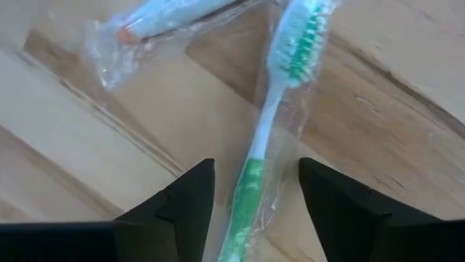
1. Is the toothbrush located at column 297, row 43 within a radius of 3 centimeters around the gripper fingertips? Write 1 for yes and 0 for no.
0
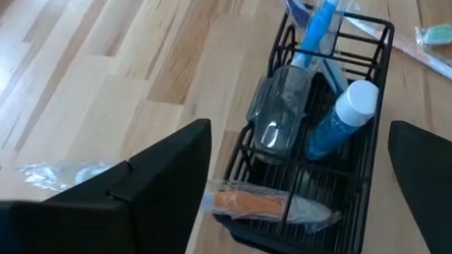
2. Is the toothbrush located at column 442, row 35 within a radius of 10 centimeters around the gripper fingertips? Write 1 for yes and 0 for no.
0
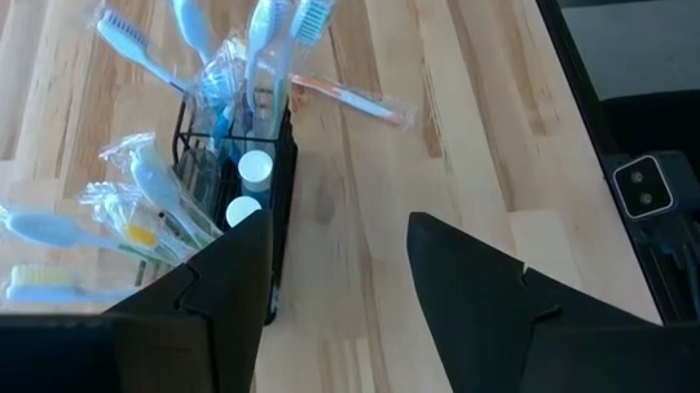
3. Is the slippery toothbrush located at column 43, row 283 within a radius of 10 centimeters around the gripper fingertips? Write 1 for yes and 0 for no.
0
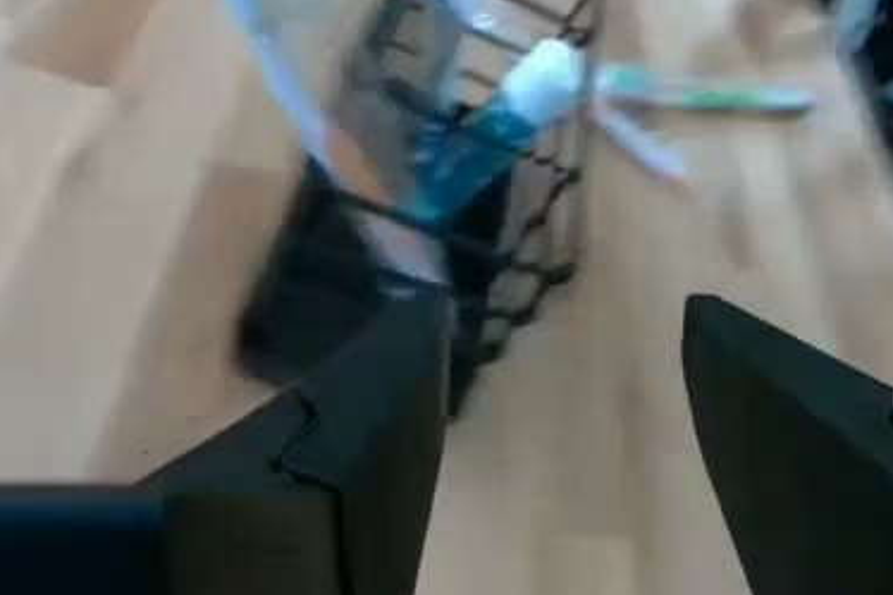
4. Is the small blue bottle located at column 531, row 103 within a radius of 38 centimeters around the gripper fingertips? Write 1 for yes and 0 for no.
1
